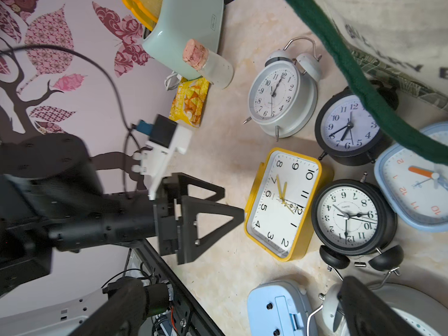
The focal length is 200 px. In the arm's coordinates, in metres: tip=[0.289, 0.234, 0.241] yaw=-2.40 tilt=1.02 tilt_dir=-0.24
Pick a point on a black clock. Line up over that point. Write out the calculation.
Black clock: at (351, 138)
Spot straight below the gripper: (365, 265)
Gap right in the image ≈ 0.016 m, after correcting for the viewing angle (in raw pixels, the point is left of the landing spot)
Gap up in the image ≈ 0.144 m
Image right, in the arm's axes = (cos(yaw), sin(yaw)) = (cos(-2.40), sin(-2.40)) = (-0.737, -0.675)
Image up, in the arm's axes = (-sin(yaw), cos(yaw)) = (0.675, -0.737)
Move = gap right · image right + gap up · image up = 0.016 · (-0.737, -0.675) + 0.144 · (0.675, -0.737) = (0.085, -0.117) m
Target = tip + move = (0.289, 0.234) + (0.085, -0.117) = (0.374, 0.117) m
Distance to move = √(0.085² + (-0.117)²) = 0.145 m
Lined up before the move (within 0.02 m)? 0.145 ≥ 0.02, so no
